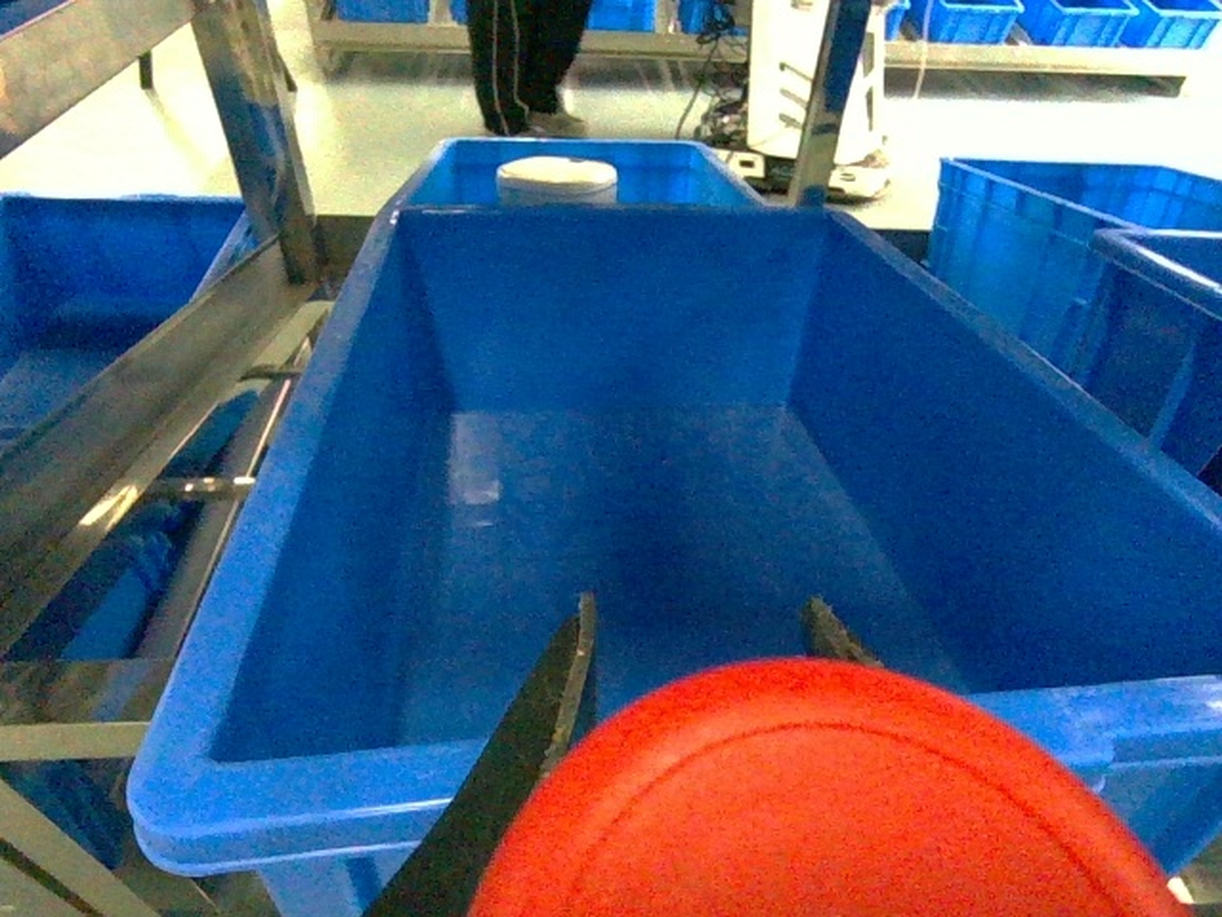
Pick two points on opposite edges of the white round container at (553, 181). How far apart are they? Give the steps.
True span: about 14.2 cm
Endpoints: (495, 181), (617, 181)
Apparent span = 617 - 495 = 122 px
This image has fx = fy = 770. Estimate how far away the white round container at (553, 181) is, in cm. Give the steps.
Depth = focal length * true span / apparent span = 770 * 14.2 / 122 = 89.6 cm
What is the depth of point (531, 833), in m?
0.07
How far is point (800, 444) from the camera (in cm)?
63.6
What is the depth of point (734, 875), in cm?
5.6
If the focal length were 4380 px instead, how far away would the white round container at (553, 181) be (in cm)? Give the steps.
Depth = focal length * true span / apparent span = 4380 * 14.2 / 122 = 509.8 cm
